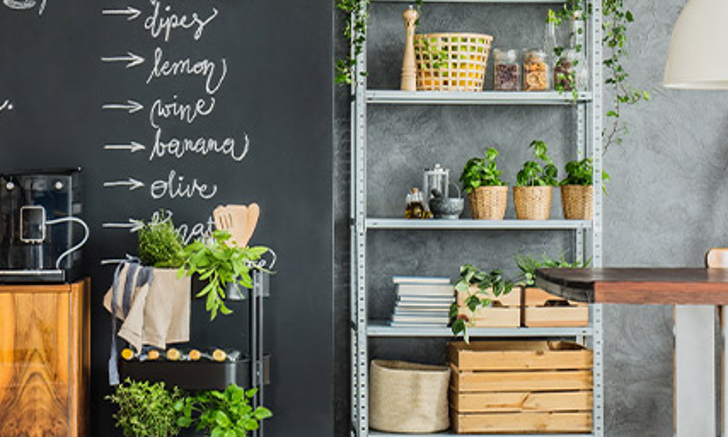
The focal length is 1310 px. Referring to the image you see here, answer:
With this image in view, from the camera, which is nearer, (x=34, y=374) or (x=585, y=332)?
(x=34, y=374)

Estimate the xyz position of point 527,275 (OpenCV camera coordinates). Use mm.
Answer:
(669, 234, 5401)

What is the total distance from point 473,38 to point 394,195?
0.82m

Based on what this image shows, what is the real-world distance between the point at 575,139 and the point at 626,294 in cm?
214

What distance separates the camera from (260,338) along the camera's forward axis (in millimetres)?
4488

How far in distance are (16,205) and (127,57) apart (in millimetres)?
696

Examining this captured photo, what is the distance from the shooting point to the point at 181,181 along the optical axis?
15.6ft

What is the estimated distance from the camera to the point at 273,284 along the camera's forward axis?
4.76 meters

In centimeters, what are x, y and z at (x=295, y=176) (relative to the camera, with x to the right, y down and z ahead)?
(-25, -15, 478)

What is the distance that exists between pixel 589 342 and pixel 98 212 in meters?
2.27

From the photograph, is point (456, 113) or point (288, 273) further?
point (456, 113)

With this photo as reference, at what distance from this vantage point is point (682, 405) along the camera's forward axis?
173 inches

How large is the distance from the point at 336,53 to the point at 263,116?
1.07 m

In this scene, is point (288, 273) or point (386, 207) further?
point (386, 207)

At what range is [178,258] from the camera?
4.44 m

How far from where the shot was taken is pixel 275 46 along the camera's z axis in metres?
4.78

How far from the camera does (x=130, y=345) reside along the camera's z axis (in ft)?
15.2

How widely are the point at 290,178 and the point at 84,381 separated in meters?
1.03

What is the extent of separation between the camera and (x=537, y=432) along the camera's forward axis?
541 cm

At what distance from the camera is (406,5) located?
19.0 feet

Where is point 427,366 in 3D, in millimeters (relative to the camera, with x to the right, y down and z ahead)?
(272, 637, 5696)
